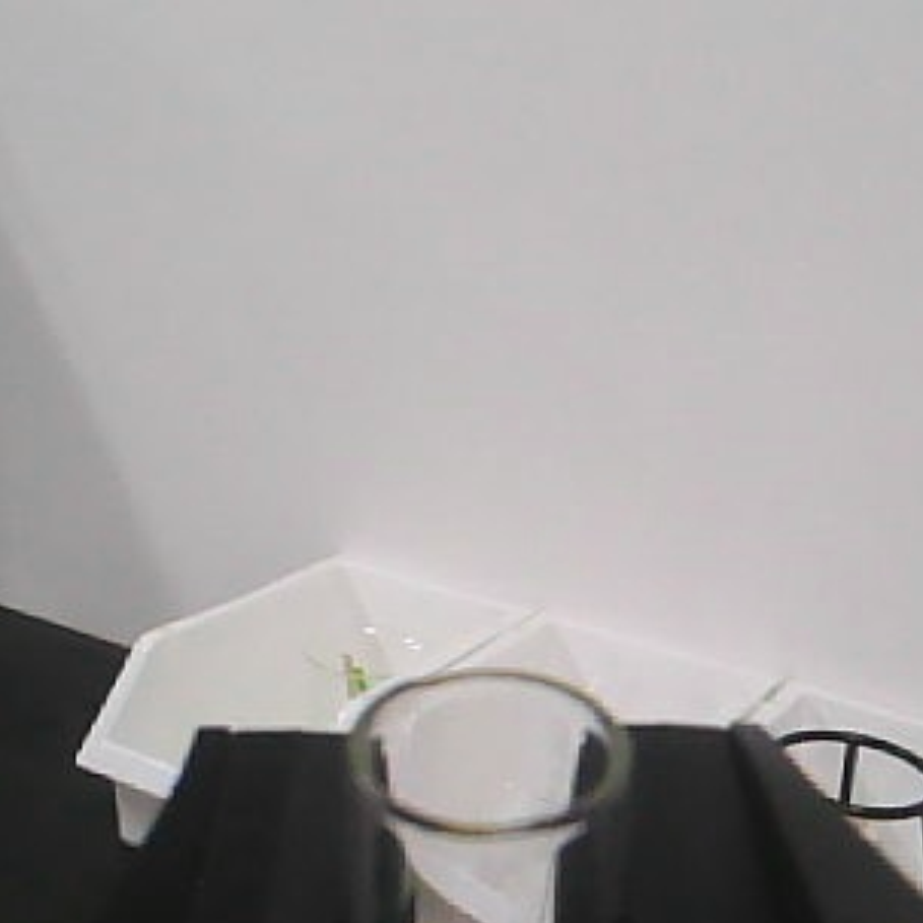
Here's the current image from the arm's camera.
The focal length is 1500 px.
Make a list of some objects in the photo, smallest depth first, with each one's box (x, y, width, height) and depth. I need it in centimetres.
white plastic bin: [466, 615, 311, 110]; 89.7 cm
white plastic bin: [76, 557, 448, 287]; 95.5 cm

